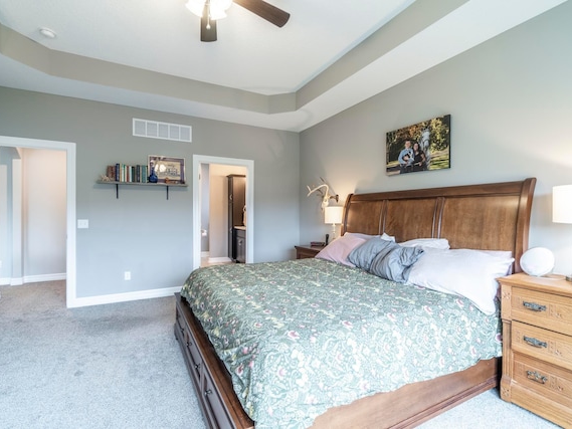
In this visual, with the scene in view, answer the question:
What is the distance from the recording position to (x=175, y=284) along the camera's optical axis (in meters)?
4.43

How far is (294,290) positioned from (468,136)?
2113 mm

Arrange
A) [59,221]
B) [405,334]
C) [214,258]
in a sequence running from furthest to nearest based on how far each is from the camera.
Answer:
[214,258]
[59,221]
[405,334]

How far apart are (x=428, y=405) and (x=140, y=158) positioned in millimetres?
4231

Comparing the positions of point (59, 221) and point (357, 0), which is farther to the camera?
point (59, 221)

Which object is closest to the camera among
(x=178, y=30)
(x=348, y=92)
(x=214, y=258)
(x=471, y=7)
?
(x=471, y=7)

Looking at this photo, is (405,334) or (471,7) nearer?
(405,334)

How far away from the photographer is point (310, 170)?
502 centimetres

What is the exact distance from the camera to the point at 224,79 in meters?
3.79

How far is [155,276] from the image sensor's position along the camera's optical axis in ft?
14.1

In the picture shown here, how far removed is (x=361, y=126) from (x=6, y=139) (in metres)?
4.30

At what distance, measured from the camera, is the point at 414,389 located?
1678 mm

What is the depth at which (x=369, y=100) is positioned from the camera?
3721 millimetres

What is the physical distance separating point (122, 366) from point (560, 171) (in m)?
3.64

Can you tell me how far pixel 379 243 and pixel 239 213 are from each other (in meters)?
4.75

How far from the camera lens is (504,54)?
2398mm

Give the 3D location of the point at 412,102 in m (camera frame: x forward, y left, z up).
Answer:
(3.17, -1.36, 1.20)

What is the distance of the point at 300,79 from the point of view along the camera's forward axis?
3.77m

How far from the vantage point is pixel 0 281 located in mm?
4882

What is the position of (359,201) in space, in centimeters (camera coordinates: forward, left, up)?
(380, -94, 17)

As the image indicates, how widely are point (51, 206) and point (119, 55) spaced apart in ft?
11.6

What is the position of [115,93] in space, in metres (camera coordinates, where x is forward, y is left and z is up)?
(3.63, 2.10, 1.48)

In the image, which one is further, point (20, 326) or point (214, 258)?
point (214, 258)
